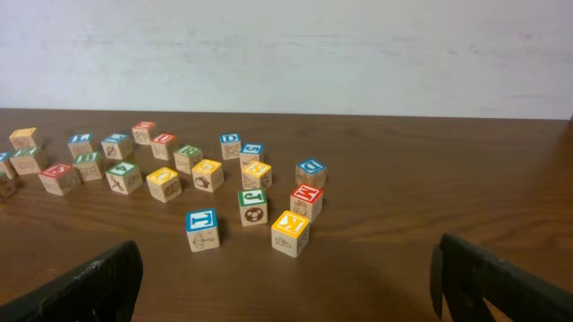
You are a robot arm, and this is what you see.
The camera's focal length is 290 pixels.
nearer to end effector the blue-lettered cube at pixel (311, 169) vs the yellow block at pixel (291, 224): the yellow block
